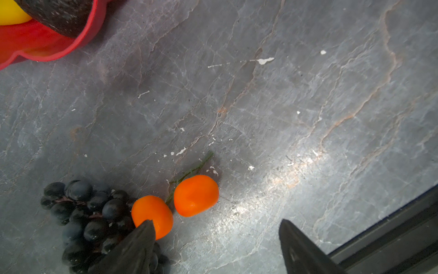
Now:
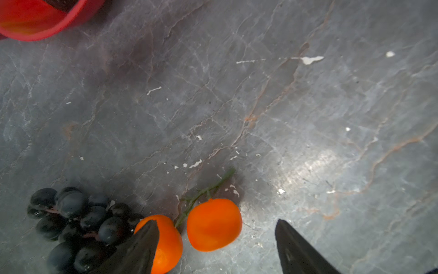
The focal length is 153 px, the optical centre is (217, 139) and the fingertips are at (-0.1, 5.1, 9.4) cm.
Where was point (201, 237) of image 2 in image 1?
[184, 203]
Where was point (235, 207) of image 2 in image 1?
[212, 180]
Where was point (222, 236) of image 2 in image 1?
[201, 201]
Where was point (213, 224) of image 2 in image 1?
[194, 192]
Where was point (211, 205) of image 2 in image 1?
[192, 179]
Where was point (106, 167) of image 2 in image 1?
[106, 161]
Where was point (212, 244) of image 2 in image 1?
[193, 208]
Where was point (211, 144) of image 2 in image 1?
[192, 134]
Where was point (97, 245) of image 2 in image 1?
[102, 220]
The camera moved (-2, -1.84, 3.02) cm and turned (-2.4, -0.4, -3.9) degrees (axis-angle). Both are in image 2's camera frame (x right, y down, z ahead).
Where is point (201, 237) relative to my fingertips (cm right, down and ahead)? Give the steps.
Same point in image 1: (184, 203)
Lens distortion: small
Corrected for the turn = (184, 203) rotated by (2.4, 0.4, 3.9) degrees = (182, 193)
Shift in y = 193 - 237 = -44 px
Pixels from centre = 193 - 139 = 54 px
Depth = (focal length · move down - pixels from centre · move ahead) / shift = (153 · (-1.84) - 54 · 3.02) / (-44) = (-281.52 - 163.08) / (-44) = -444.6 / (-44) = 10.1 cm
Right of the camera ≈ -1.1 cm
Down from the camera ≈ 6.0 cm
Offset = (right, down, depth) - fingertips = (-1.1, 6.0, 10.1) - (-0.1, 5.1, 9.4) = (-1.0, 0.9, 0.7) cm
If I closed now, would that point be between the fingertips? maybe
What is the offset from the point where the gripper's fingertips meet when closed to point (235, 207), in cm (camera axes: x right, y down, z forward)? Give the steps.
Same point in image 1: (212, 180)
Lens distortion: small
Corrected for the turn = (212, 180) rotated by (2.4, 0.4, 3.9) degrees = (211, 173)
Shift in y = 173 - 207 = -34 px
Pixels from centre = 173 - 139 = 34 px
Depth = (focal length · move down - pixels from centre · move ahead) / shift = (153 · (-1.84) - 34 · 3.02) / (-34) = (-281.52 - 102.68) / (-34) = -384.2 / (-34) = 11.3 cm
Right of the camera ≈ 1.3 cm
Down from the camera ≈ 4.7 cm
Offset = (right, down, depth) - fingertips = (1.3, 4.7, 11.3) - (-0.1, 5.1, 9.4) = (1.4, -0.4, 1.9) cm
If I closed now, would that point be between the fingertips? no
